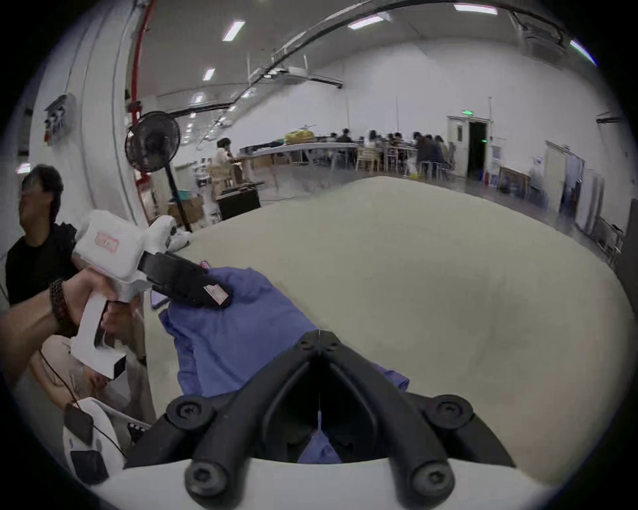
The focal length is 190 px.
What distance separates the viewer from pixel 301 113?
28.309ft

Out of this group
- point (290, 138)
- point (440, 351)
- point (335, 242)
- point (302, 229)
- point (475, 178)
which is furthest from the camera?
point (475, 178)

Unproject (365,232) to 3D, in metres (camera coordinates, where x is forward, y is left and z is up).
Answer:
(0.506, -0.129, 0.063)

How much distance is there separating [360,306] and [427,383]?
153 mm

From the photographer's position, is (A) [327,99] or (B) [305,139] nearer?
(B) [305,139]

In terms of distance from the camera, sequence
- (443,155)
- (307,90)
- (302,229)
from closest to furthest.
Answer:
(302,229)
(443,155)
(307,90)

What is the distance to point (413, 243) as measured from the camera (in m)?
0.43

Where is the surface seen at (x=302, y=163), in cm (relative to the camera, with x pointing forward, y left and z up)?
(752.6, 71.0, 397.8)

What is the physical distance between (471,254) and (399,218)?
0.855 ft

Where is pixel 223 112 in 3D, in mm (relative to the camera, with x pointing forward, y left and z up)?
(6695, 4614, 6977)

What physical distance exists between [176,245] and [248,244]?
0.26m

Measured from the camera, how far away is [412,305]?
0.27 m

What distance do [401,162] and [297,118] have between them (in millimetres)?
7723

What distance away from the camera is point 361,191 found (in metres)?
0.91

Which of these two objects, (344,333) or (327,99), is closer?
(344,333)

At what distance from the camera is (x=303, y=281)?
0.35m

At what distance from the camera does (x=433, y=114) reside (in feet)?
14.89

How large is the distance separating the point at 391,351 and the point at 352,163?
243.73 inches

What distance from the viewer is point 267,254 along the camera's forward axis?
0.44 m

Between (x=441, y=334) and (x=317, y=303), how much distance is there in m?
0.20

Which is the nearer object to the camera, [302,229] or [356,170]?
[302,229]

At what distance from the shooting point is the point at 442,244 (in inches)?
16.40

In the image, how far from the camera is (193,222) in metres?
2.23
